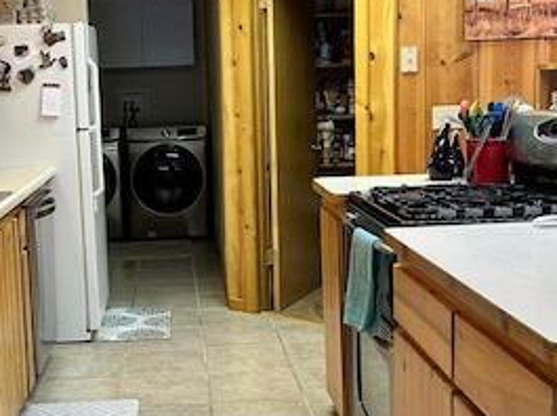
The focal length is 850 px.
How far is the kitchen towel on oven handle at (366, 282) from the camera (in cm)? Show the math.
Edge pixels: (370, 232), (361, 333)
Real size ≈ 26.9 cm
Size in the image = √((370 − 361)² + (333 − 232)²) = 101 px
Distance = focal length × real size / size in the image = 850 × 26.9 / 101 = 226.4 cm
